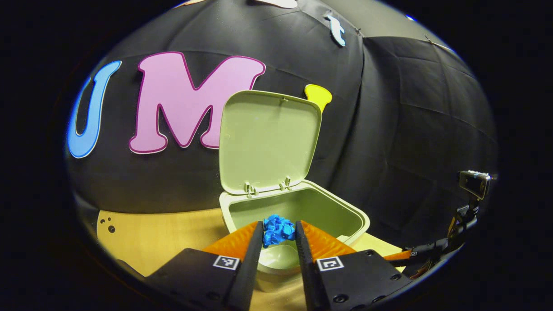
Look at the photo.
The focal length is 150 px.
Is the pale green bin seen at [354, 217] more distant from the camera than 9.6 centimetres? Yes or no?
Yes.
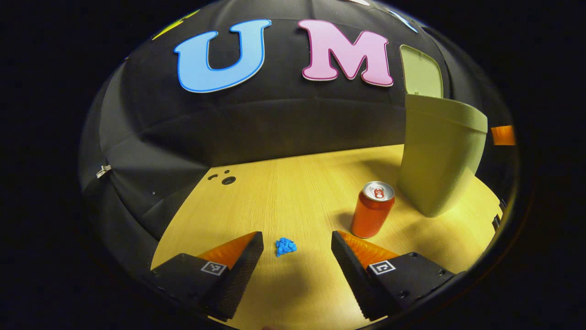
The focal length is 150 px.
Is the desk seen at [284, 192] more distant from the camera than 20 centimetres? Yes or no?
Yes.
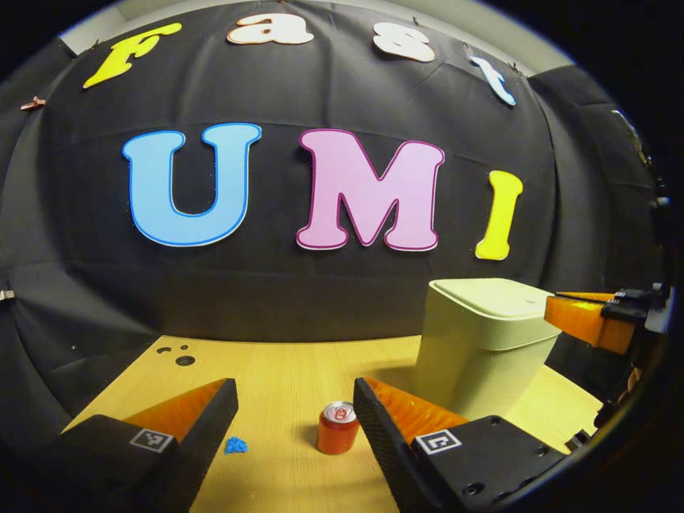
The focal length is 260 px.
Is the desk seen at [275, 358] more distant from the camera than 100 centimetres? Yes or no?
No.
